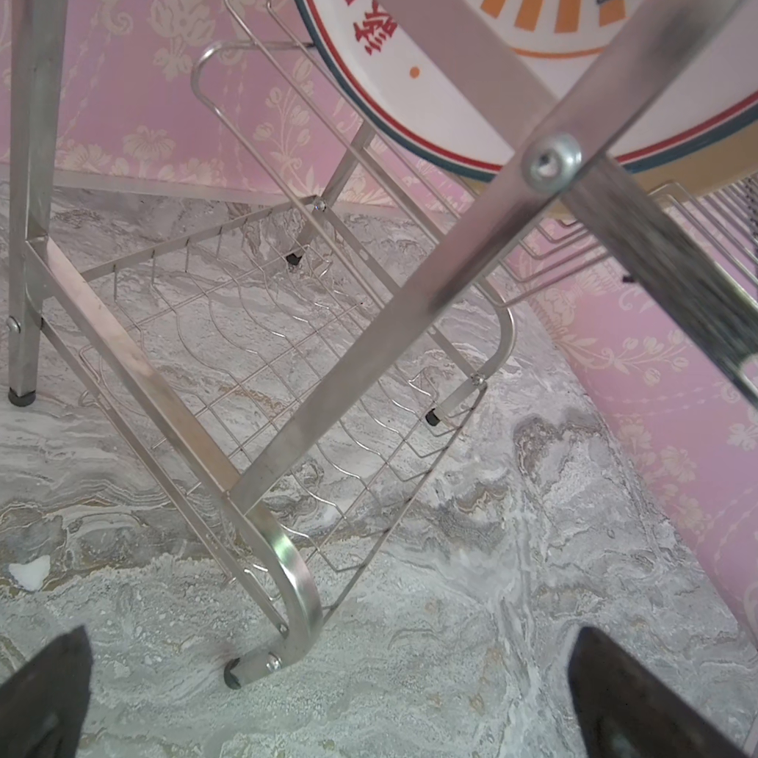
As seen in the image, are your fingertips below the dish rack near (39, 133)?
Yes.

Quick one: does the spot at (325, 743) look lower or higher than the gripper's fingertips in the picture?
Lower.

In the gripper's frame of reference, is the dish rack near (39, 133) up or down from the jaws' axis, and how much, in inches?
3.1 up

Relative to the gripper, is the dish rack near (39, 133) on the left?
Yes.

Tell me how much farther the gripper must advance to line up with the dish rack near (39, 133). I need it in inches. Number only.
6.2

